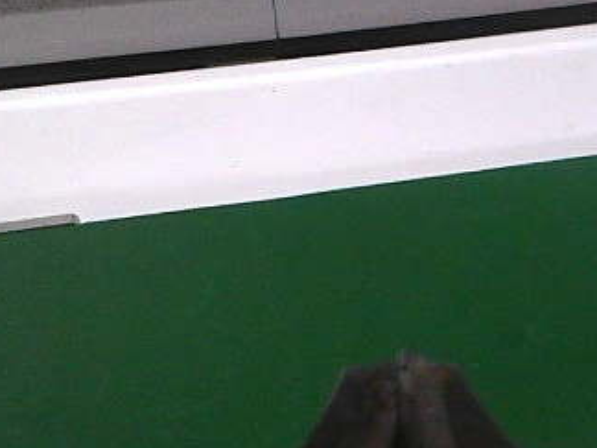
### Is the point at (321, 351) less than 80 centimetres from the camera?
[a] Yes
[b] No
a

### Tell me the distance from the camera to the point at (196, 190).
[a] 51 centimetres
[b] 111 centimetres
a

### The point at (564, 364) is how far from the camera?
[a] 22 centimetres
[b] 54 centimetres
[c] 35 centimetres
[d] 85 centimetres
c

### Can you tell me whether the point at (251, 393) or the point at (435, 124) is closer to the camera?
[a] the point at (251, 393)
[b] the point at (435, 124)
a

